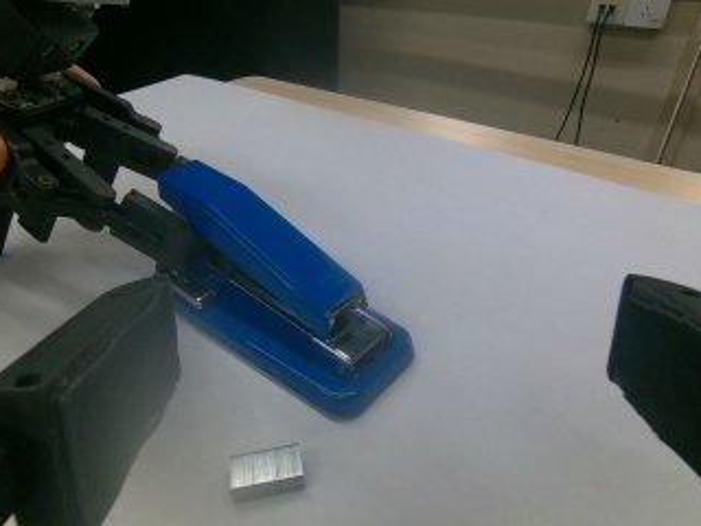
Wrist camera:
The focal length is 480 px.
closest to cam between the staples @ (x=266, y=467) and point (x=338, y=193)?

the staples @ (x=266, y=467)

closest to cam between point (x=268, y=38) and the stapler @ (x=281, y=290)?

the stapler @ (x=281, y=290)

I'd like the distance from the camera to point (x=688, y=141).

124 centimetres

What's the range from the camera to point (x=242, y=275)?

21 centimetres

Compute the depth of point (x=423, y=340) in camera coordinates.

21 centimetres

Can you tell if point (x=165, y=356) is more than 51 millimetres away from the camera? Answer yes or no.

yes

